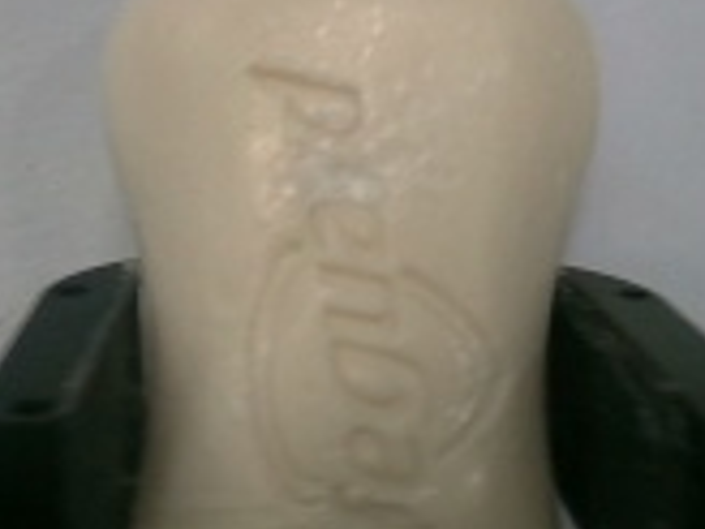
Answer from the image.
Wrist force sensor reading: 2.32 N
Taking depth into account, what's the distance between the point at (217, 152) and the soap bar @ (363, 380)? about 25 mm
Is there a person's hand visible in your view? No, there is no hand in view.
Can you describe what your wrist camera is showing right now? A cream-coloured object that looks like a bar of soap, with curved sides and lettering pressed into its surface, fills the middle of the view. A dark gripper finger sits on either side of it, and the background is a plain pale grey surface. The picture is somewhat blurry.
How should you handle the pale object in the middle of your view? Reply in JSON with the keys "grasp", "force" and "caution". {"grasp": "close the fingers evenly on the two curved sides at the narrower waist", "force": "gentle but firm", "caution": "the smooth surface may be slippery and could be marked by squeezing too hard"}
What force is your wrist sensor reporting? 2.32 N
